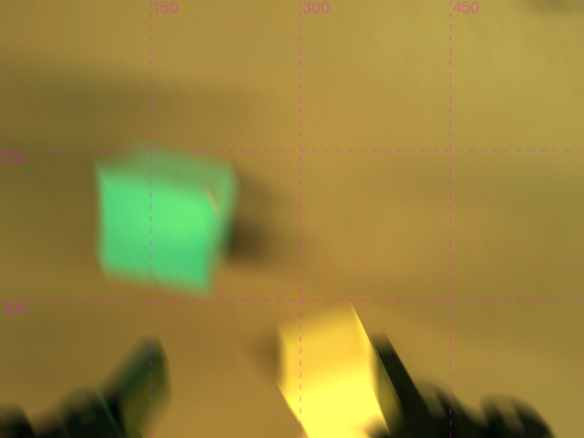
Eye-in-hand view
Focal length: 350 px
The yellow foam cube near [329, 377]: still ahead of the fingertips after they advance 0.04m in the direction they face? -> yes
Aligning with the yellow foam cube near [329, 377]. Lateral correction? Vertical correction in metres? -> Move 0.036m to the right and 0.055m down.
